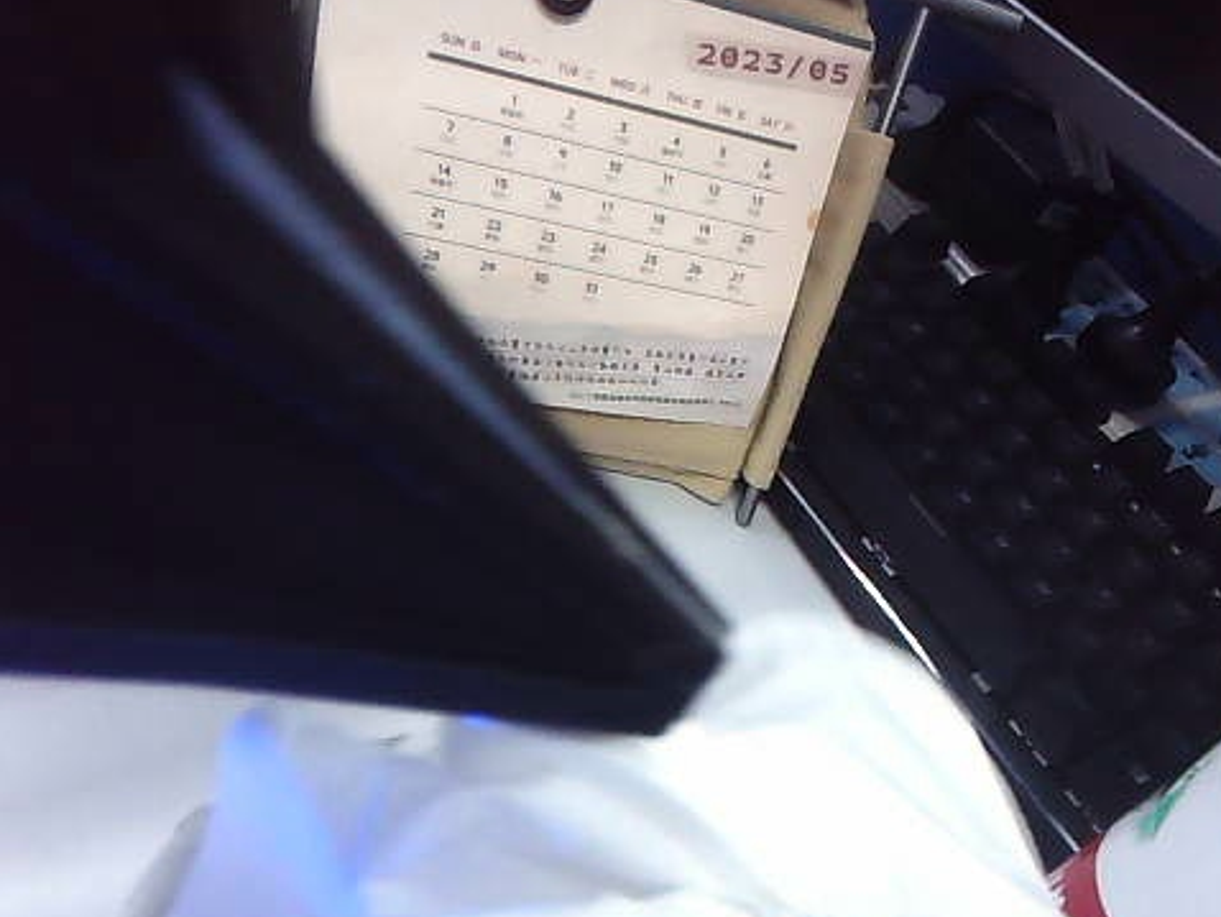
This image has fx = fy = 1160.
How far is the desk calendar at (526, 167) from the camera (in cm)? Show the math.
Physical size: about 13.1 cm
Endpoints: (318, 104), (807, 254)
Size in pixels = sqrt((807 - 318)^2 + (254 - 104)^2) = 511 px
Depth = focal length * physical size / size in pixels = 1160 * 13.1 / 511 = 29.7 cm
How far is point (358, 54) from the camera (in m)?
0.278
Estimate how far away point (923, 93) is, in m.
0.479
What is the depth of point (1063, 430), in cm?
38.9
